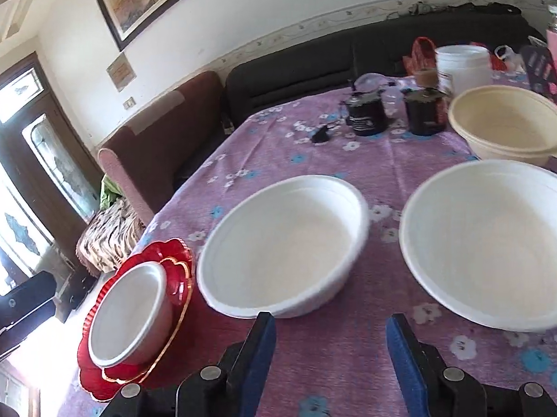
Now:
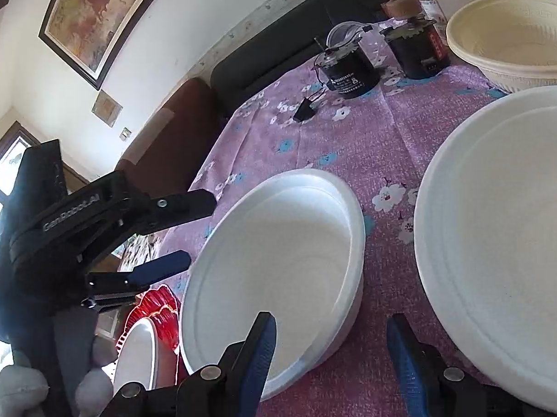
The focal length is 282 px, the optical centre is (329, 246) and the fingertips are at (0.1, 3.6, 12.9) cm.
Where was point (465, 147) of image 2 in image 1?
[439, 189]
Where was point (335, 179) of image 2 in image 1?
[351, 188]
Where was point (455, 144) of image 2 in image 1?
[431, 186]
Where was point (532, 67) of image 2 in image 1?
[502, 147]
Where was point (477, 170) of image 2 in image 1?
[444, 203]
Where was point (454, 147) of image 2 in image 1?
[430, 188]
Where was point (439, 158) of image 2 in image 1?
[419, 193]
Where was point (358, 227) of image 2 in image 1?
[363, 225]
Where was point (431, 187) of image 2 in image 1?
[411, 211]
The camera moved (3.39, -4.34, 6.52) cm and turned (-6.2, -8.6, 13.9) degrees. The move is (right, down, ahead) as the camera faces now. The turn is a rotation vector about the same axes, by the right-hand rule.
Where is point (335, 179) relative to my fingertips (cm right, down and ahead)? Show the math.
Match in image 1: (351, 188)
Lens distortion: small
Corrected for the turn = (351, 188) rotated by (6.2, 8.6, -13.9) degrees = (376, 145)
Shift in x = 376 - 335 = 41 px
Pixels from centre = 376 - 329 = 47 px
Depth = (focal length * move right - pixels from centre * move ahead) / shift = (282 * 3.39 - 47 * 6.52) / 41 = (955.98 - 306.44) / 41 = 649.54 / 41 = 15.8 cm
Right of the camera = (x - centre x) * depth / focal length = (335 - 329) * 15.8 / 282 = 0.3 cm
Down from the camera = (y - centre y) * depth / focal length = (179 - 246) * 15.8 / 282 = -3.8 cm
Offset = (right, down, depth) - fingertips = (0.3, -3.8, 15.8) - (0.1, 3.6, 12.9) = (0.2, -7.4, 2.9) cm
If I closed now, would that point be between the fingertips? no
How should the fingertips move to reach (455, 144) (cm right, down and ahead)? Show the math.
Match in image 1: (431, 186)
Lens distortion: too large to triangulate
Depth by eye: about 11.8 cm
Right of the camera: about 6.0 cm
Down from the camera: about -4.9 cm
Offset = (right, down, depth) - fingertips = (6.0, -4.9, 11.8) - (0.1, 3.6, 12.9) = (5.9, -8.5, -1.1) cm
If I closed now, would that point be between the fingertips? no
